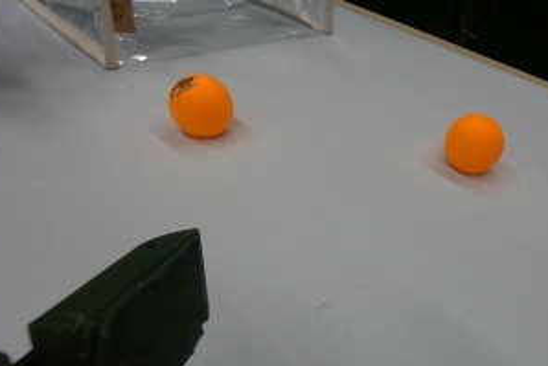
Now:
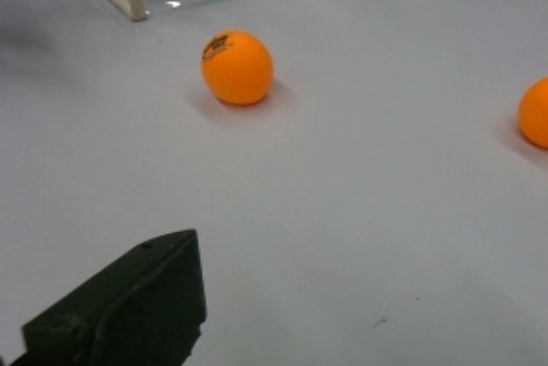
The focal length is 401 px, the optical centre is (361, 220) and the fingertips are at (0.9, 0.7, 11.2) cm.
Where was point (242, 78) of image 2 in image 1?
[206, 113]
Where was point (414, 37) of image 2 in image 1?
[357, 87]
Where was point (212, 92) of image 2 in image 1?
[177, 126]
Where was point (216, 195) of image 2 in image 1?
[179, 210]
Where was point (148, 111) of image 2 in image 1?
[117, 141]
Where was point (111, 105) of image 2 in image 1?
[82, 136]
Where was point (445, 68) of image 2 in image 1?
[384, 112]
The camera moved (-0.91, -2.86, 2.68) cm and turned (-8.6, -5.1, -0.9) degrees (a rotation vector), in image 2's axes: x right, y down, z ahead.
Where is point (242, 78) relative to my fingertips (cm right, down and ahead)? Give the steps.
In image 1: (206, 113)
Lens distortion: small
Without the rotation = (206, 113) rotated by (8.6, 5.1, 0.9) degrees = (241, 47)
Shift in y = 47 − 78 = -31 px
Pixels from centre = 47 − 220 = -173 px
Depth = (focal length × move down − pixels from centre × move ahead) ÷ shift = (401 × (-2.86) − (-173) × 2.68) ÷ (-31) = (-1146.86 − (-463.64)) ÷ (-31) = -683.22 ÷ (-31) = 22.0 cm
Right of the camera = (x − centre x) × depth ÷ focal length = (242 − 361) × 22.0 ÷ 401 = -6.5 cm
Down from the camera = (y − centre y) × depth ÷ focal length = (78 − 220) × 22.0 ÷ 401 = -7.8 cm
From the fingertips = (right, down, depth) − fingertips = (-6.5, -7.8, 22.0) − (0.9, 0.7, 11.2) = (-7.4, -8.5, 10.8) cm
Would closing now pinch that exact spot? no
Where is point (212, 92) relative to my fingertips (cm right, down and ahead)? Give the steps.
In image 1: (177, 126)
Lens distortion: small
Without the rotation = (177, 126) rotated by (8.6, 5.1, 0.9) degrees = (213, 62)
Shift in y = 62 − 92 = -30 px
Pixels from centre = 62 − 220 = -158 px
Depth = (focal length × move down − pixels from centre × move ahead) ÷ shift = (401 × (-2.86) − (-158) × 2.68) ÷ (-30) = (-1146.86 − (-423.44)) ÷ (-30) = -723.42 ÷ (-30) = 24.1 cm
Right of the camera = (x − centre x) × depth ÷ focal length = (212 − 361) × 24.1 ÷ 401 = -9.0 cm
Down from the camera = (y − centre y) × depth ÷ focal length = (92 − 220) × 24.1 ÷ 401 = -7.7 cm
From the fingertips = (right, down, depth) − fingertips = (-9.0, -7.7, 24.1) − (0.9, 0.7, 11.2) = (-9.9, -8.4, 12.9) cm
Would closing now pinch that exact spot? no
